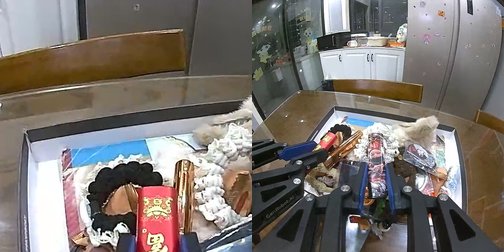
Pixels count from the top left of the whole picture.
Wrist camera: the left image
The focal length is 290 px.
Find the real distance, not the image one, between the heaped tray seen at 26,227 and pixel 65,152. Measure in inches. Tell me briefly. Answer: Between the heaped tray seen at 26,227 and pixel 65,152, the distance is 4 inches.
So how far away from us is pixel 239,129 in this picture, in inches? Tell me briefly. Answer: Pixel 239,129 lies at roughly 7 inches from the camera.
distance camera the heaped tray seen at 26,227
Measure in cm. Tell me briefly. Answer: In camera coordinates, the heaped tray seen at 26,227 has a depth of 18 centimeters.
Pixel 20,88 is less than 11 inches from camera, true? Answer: No
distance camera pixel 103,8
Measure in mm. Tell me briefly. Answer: Measured from the camera, pixel 103,8 is 1056 millimeters away.
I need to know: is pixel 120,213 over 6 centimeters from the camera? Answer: Yes
